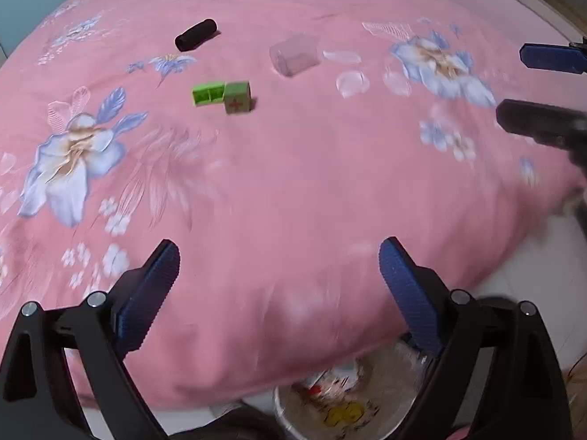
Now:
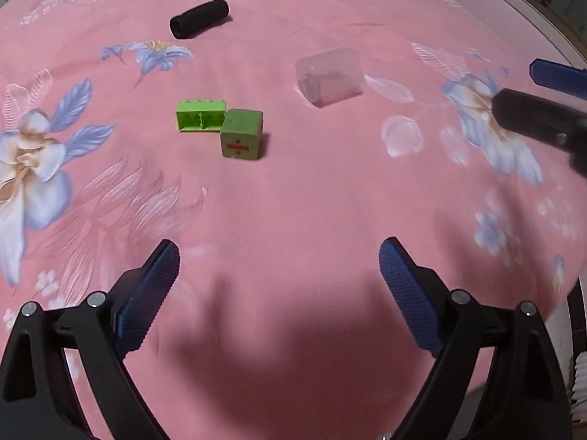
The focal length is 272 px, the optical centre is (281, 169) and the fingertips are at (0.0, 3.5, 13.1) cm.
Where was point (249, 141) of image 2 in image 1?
[242, 98]
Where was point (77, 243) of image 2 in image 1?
[131, 176]
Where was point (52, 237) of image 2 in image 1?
[111, 178]
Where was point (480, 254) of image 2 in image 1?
[428, 148]
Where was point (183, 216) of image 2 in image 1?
[204, 148]
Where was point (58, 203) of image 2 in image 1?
[114, 158]
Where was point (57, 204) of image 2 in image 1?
[114, 159]
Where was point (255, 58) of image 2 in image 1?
[241, 54]
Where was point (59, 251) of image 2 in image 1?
[117, 184]
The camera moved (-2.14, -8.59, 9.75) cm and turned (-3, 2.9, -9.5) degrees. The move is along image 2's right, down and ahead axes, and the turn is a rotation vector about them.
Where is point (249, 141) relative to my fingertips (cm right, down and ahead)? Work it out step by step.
In image 1: (242, 98)
Lens distortion: small
With the camera's turn undone = (242, 98) rotated by (3, -2.9, 9.5) degrees = (241, 75)
Parallax in y = 75 - 141 = -66 px
Pixels from centre = 75 - 169 = -94 px
Depth = (focal length * move down - pixels from centre * move ahead) / parallax = (272 * (-8.59) - (-94) * 9.75) / (-66) = (-2336.48 - (-916.5)) / (-66) = -1419.98 / (-66) = 21.5 cm
Right of the camera = (x - centre x) * depth / focal length = (249 - 281) * 21.5 / 272 = -2.5 cm
Down from the camera = (y - centre y) * depth / focal length = (141 - 169) * 21.5 / 272 = -2.2 cm
Offset = (right, down, depth) - fingertips = (-2.5, -2.2, 21.5) - (0.0, 3.5, 13.1) = (-2.5, -5.7, 8.4) cm
Between the fingers? no
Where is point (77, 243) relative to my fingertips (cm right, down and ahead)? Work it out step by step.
In image 1: (131, 176)
Lens distortion: too large to triangulate
Depth ~ 15.0 cm
Right of the camera ~ -14.7 cm
Down from the camera ~ 5.4 cm
Offset = (right, down, depth) - fingertips = (-14.7, 5.4, 15.0) - (0.0, 3.5, 13.1) = (-14.7, 1.9, 1.9) cm
Between the fingers? no
